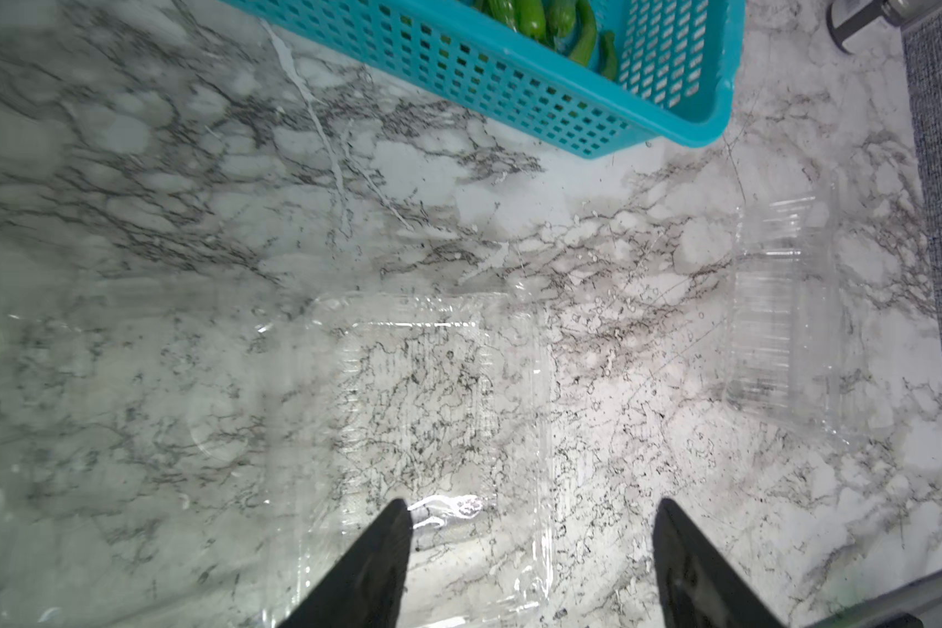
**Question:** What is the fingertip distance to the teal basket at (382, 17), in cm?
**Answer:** 22.9

